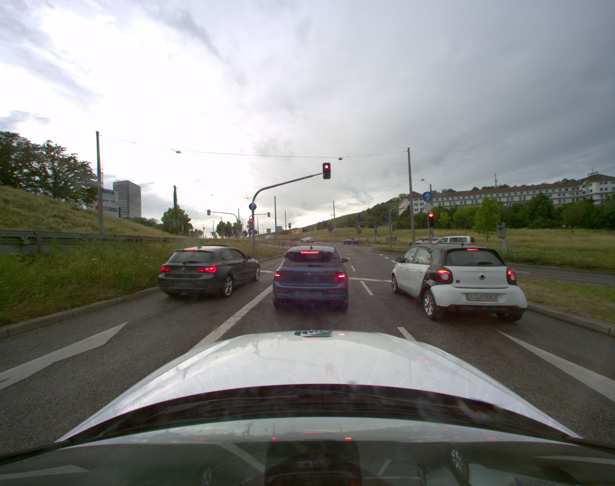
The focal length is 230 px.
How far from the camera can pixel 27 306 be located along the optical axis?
4.46 m

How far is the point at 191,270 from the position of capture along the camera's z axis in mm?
5960

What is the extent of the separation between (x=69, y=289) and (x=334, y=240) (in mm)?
61670

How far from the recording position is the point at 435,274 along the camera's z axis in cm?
456

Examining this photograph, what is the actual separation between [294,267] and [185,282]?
116 inches

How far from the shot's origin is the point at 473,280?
433 centimetres

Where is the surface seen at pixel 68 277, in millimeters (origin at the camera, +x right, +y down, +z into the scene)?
(-5717, 806, 5692)

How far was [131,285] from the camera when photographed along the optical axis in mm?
6671

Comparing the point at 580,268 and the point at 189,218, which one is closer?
the point at 580,268

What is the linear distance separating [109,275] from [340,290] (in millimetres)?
6088

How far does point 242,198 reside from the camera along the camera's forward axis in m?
18.1

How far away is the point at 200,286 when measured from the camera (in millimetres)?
5800

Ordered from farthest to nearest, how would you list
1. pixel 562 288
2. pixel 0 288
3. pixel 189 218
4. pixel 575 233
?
1. pixel 189 218
2. pixel 575 233
3. pixel 562 288
4. pixel 0 288

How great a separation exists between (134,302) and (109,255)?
2.14 m

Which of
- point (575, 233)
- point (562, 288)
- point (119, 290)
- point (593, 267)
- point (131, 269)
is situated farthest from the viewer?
point (575, 233)

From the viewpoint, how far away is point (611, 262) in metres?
12.8

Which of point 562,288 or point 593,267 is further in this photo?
point 593,267

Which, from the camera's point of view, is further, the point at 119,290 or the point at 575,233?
the point at 575,233

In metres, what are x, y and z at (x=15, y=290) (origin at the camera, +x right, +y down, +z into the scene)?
(-5.61, 0.90, 4.57)

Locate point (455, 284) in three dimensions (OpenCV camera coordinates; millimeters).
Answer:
(2809, 773, 4386)

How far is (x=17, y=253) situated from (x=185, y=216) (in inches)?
2980

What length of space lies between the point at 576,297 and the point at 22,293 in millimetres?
12266

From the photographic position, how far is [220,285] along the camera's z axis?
6261mm
